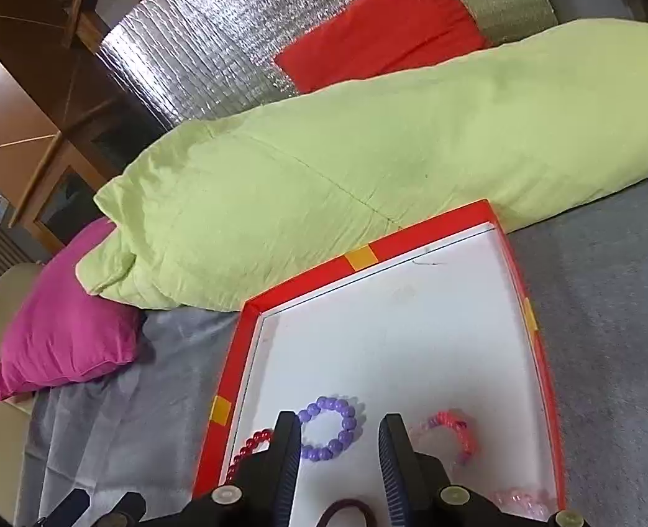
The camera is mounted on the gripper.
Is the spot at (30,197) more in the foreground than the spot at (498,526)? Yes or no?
No.
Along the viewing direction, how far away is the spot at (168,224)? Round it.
The depth is 41 centimetres.
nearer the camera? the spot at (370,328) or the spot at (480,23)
The spot at (370,328), by the look of it.
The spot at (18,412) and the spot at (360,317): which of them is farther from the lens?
The spot at (18,412), by depth.
